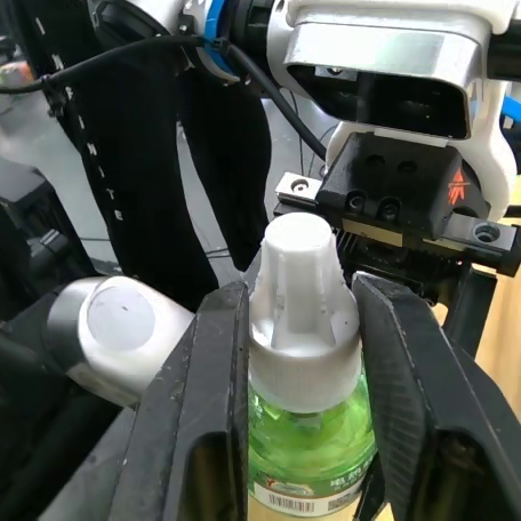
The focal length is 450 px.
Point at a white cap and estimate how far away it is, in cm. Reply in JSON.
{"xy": [304, 315], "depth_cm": 8.9}
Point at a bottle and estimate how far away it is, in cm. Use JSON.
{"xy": [309, 435], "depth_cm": 10.1}
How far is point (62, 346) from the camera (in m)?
0.293
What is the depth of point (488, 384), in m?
0.064
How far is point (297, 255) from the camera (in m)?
0.084
